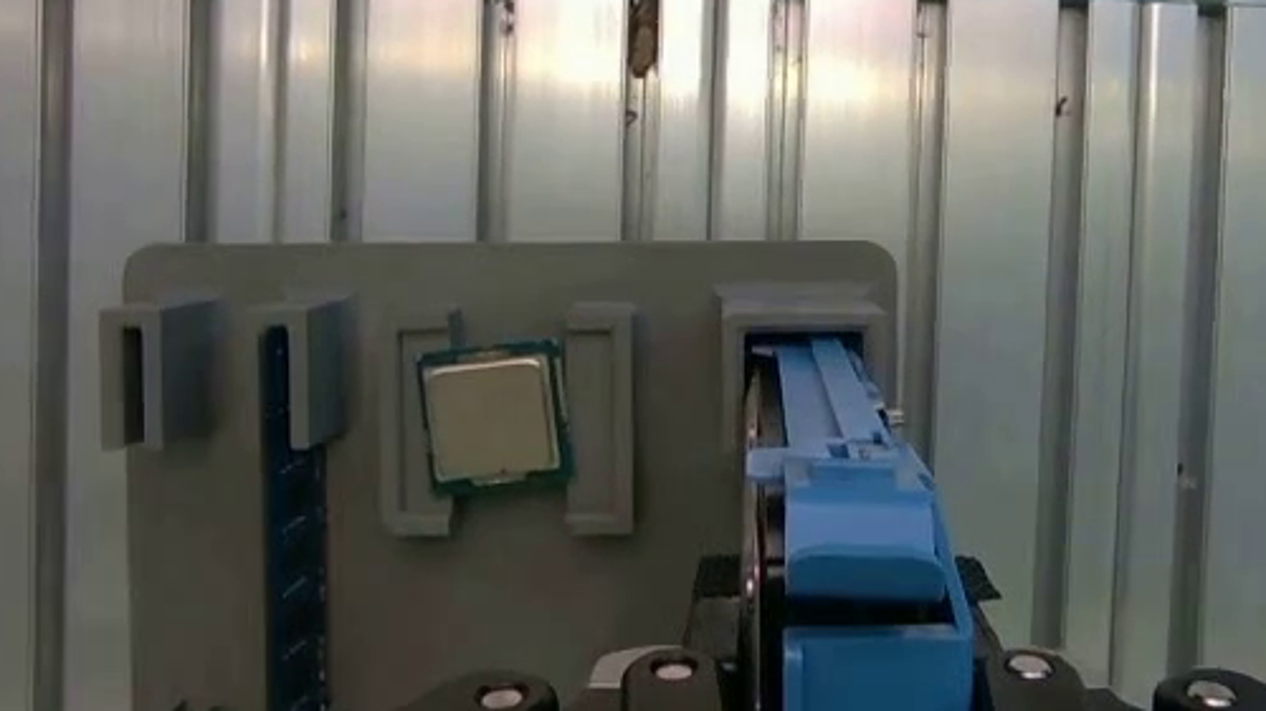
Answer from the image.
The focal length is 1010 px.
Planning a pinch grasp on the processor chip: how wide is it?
Roughly 3.5 centimetres

